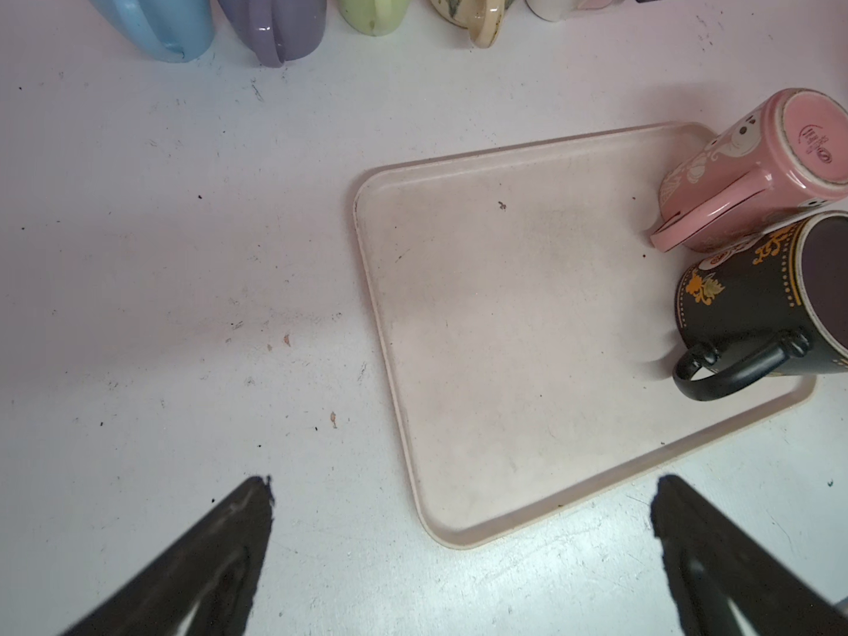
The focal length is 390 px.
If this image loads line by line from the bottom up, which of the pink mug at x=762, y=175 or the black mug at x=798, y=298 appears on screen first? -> the black mug
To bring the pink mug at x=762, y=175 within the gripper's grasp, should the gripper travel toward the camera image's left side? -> no
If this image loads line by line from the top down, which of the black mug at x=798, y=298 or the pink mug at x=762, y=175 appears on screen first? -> the pink mug
